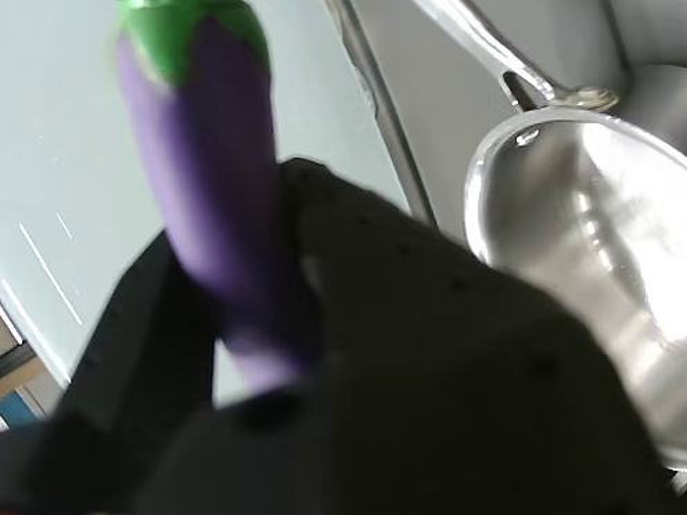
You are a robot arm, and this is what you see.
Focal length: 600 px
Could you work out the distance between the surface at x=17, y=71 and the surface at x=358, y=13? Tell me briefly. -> Somewhere around 300 millimetres.
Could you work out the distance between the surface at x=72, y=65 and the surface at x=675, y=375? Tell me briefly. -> Somewhere around 508 millimetres.
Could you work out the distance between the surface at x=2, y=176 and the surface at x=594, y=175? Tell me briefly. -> Somewhere around 475 millimetres.
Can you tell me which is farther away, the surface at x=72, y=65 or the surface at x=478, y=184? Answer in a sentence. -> The surface at x=72, y=65 is the more distant one.
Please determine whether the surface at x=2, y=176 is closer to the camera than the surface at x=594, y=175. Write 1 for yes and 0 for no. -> 0
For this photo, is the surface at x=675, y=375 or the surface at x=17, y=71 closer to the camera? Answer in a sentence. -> It looks like the surface at x=675, y=375 is nearer.
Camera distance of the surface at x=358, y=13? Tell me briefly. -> Looks like 484 millimetres.
